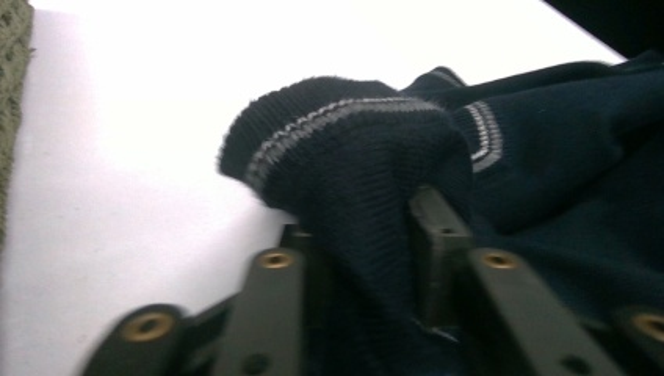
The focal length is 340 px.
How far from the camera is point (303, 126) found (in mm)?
89

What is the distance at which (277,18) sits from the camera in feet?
0.98

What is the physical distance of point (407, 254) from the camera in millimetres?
87

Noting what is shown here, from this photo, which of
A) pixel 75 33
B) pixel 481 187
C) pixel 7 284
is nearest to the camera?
pixel 7 284

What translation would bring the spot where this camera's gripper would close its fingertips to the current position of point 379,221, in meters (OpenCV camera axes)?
(0.002, 0.001, -0.028)

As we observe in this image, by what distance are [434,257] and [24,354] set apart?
14.2 centimetres

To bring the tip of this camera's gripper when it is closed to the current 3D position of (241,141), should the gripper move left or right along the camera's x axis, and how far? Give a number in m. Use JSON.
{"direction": "left", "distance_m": 0.035}

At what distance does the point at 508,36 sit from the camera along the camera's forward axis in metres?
0.39

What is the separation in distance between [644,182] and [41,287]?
0.28m

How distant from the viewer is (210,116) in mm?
207

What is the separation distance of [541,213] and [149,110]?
22.5 centimetres

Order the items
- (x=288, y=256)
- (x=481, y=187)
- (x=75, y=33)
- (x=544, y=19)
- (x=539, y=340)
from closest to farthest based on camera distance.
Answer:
(x=539, y=340) → (x=288, y=256) → (x=481, y=187) → (x=75, y=33) → (x=544, y=19)

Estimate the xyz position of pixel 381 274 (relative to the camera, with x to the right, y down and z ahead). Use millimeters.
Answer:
(12, 21, 83)

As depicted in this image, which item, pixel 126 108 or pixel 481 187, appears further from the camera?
pixel 126 108

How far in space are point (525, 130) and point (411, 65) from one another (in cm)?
15.2

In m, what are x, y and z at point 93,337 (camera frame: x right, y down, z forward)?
(-0.089, 0.055, 0.125)

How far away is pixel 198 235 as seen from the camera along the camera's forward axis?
0.519 ft

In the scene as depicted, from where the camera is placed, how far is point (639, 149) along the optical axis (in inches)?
7.13

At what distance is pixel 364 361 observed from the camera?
0.281 feet

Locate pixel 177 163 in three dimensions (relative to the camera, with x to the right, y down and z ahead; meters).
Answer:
(-0.083, -0.013, 0.181)

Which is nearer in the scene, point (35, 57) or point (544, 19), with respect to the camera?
point (35, 57)

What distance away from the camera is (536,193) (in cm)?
16.9

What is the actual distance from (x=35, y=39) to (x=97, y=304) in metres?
0.19

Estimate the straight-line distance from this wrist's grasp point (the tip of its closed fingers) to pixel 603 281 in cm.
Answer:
10.3

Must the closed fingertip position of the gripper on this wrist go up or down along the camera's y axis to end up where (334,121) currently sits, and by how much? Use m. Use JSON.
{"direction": "up", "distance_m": 0.025}

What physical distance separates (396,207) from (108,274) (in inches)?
4.88

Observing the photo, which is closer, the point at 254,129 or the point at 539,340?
the point at 539,340
